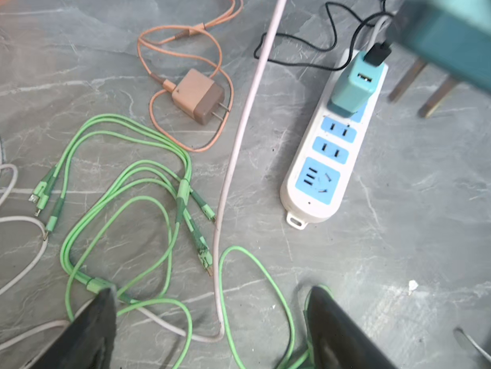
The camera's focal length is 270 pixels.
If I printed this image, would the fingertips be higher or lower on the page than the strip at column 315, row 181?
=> Lower.
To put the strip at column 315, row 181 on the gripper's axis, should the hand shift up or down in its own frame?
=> Down.
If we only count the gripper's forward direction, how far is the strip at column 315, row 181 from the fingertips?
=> Approx. 14.8 cm.
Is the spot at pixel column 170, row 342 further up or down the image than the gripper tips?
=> Down.
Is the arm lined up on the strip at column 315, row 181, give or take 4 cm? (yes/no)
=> No.
